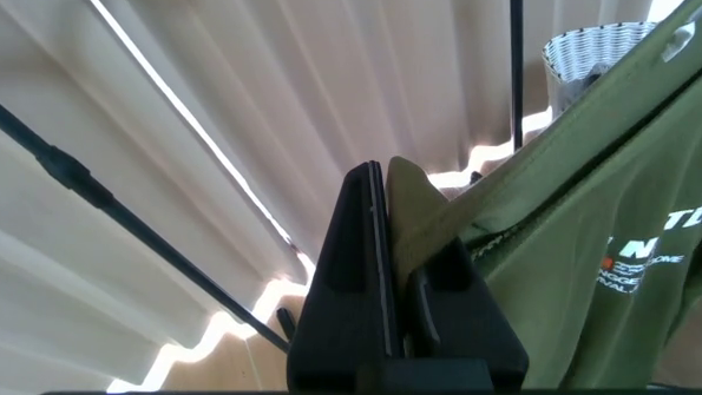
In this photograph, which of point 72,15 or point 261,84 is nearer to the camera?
point 72,15

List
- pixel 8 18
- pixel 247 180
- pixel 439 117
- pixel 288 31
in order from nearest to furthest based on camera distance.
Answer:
1. pixel 8 18
2. pixel 288 31
3. pixel 247 180
4. pixel 439 117

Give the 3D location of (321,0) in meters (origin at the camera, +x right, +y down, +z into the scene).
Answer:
(-0.058, -0.387, 0.753)

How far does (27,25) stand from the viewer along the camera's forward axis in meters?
0.59

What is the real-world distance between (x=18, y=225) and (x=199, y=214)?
1.123ft

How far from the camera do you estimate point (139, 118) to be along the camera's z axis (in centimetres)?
74.0

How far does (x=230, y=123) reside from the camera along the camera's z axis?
818 mm

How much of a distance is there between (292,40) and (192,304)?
0.80 metres

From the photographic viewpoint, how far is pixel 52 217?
77.1 cm

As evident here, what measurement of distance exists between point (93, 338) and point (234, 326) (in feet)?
1.22

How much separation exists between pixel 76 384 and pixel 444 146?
1.27 m

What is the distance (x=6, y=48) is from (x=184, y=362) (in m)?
0.96

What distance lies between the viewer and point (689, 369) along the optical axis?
801mm

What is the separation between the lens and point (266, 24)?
0.73 meters

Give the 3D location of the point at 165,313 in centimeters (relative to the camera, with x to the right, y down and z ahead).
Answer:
(-52.1, 32.5, 109.4)

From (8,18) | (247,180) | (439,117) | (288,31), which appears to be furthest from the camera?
(439,117)

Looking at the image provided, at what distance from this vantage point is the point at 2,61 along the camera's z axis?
591mm

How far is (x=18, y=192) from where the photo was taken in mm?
714

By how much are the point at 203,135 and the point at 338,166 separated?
35.7 cm

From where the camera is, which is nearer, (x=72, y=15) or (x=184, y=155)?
(x=72, y=15)

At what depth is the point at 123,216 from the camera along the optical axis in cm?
53.5

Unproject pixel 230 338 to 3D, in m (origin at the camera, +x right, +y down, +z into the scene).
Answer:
(-0.374, 0.439, 1.210)

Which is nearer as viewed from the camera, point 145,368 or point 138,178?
point 138,178
